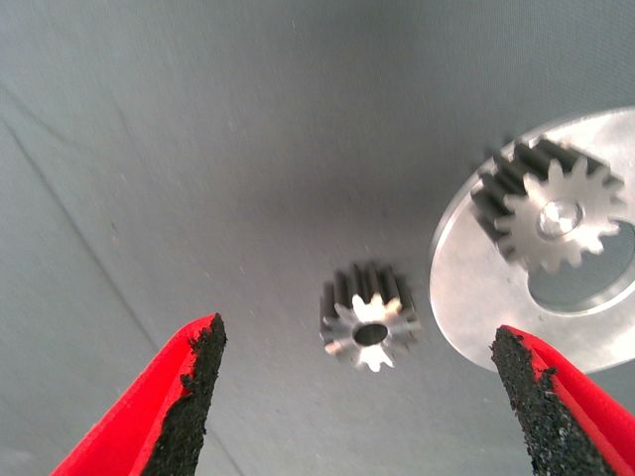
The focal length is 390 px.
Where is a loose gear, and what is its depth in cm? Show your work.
Position in the image: (371, 330)
Edges: (351, 267), (381, 364)
Apparent size = √((381 - 351)² + (364 - 267)²) = 102 px
Real size ≈ 4.4 cm
Depth = focal length × real size / apparent size = 390 × 4.4 / 102 = 16.8 cm
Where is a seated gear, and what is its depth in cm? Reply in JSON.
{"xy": [554, 214], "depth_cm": 12.1}
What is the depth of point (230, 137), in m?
0.146
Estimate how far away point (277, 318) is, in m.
0.189
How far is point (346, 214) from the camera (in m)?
0.161
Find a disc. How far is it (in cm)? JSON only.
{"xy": [476, 298], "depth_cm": 17.2}
